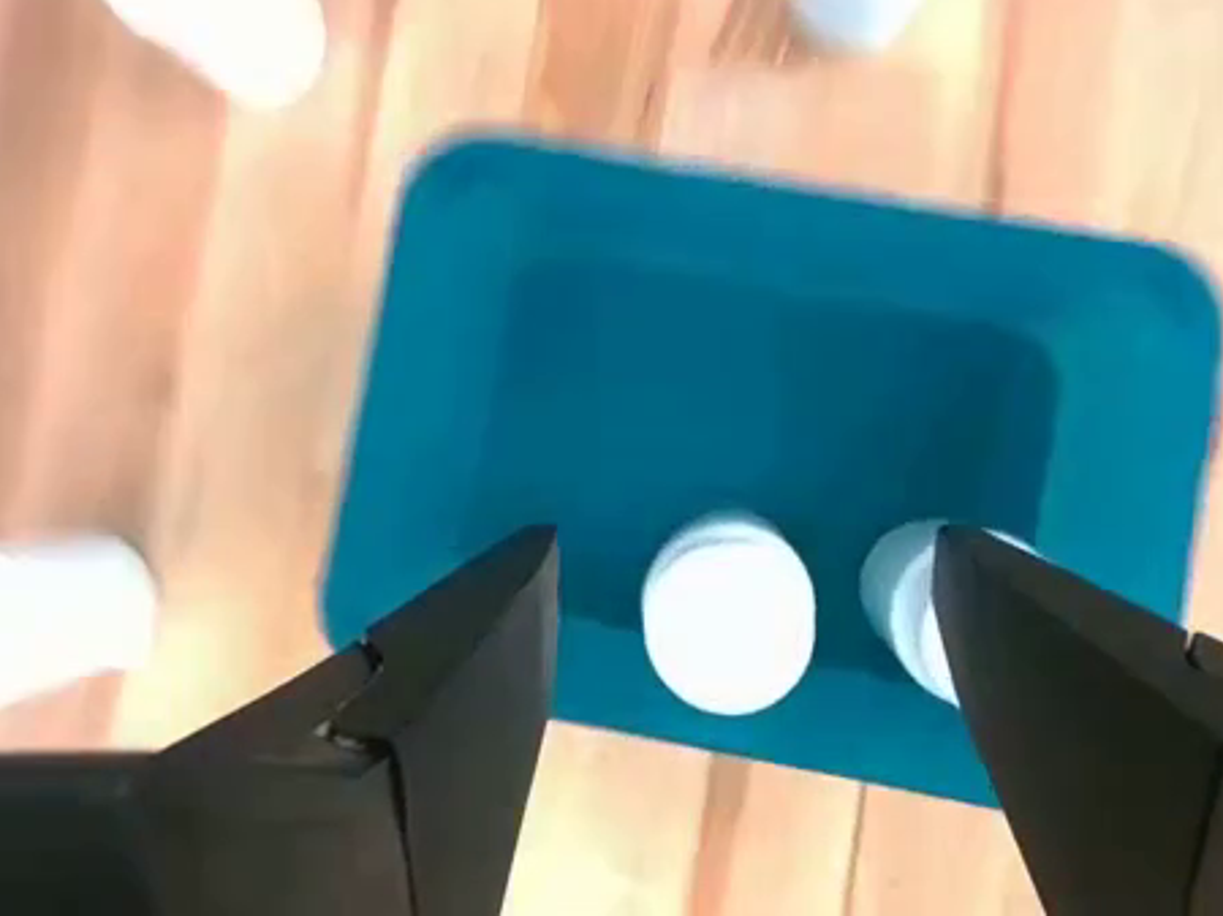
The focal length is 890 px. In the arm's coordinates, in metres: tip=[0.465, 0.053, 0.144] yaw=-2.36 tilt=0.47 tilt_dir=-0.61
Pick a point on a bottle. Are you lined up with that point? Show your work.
Bottle: pixel (727, 599)
Going straight down, the gripper lands at: (767, 548)
Gap right in the image ~ -0.008 m
Gap up in the image ~ -0.010 m
Image right, in the arm's axes = (cos(yaw), sin(yaw)) = (cos(-2.36), sin(-2.36)) = (-0.710, -0.704)
Image up, in the arm's axes = (-sin(yaw), cos(yaw)) = (0.704, -0.710)
Move = gap right * image right + gap up * image up = -0.008 * (-0.710, -0.704) + (-0.010) * (0.704, -0.710) = (-0.001, 0.013) m
Goal = tip + move = (0.465, 0.053) + (-0.001, 0.013) = (0.464, 0.066) m
Length of the move = sqrt((-0.001)**2 + 0.013**2) = 0.013 m
Lined up (within 0.02 m)? 0.013 < 0.02, so yes
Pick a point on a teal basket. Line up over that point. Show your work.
Teal basket: pixel (683, 343)
Going straight down, the gripper lands at: (767, 548)
Gap right in the image ~ -0.025 m
Gap up in the image ~ 0.057 m
Image right, in the arm's axes = (cos(yaw), sin(yaw)) = (cos(-2.36), sin(-2.36)) = (-0.710, -0.704)
Image up, in the arm's axes = (-sin(yaw), cos(yaw)) = (0.704, -0.710)
Move = gap right * image right + gap up * image up = -0.025 * (-0.710, -0.704) + 0.057 * (0.704, -0.710) = (0.058, -0.023) m
Goal = tip + move = (0.465, 0.053) + (0.058, -0.023) = (0.523, 0.030) m
Length of the move = sqrt(0.058**2 + (-0.023)**2) = 0.062 m
Lined up before the move (within 0.02 m)? 0.062 >= 0.02, so no
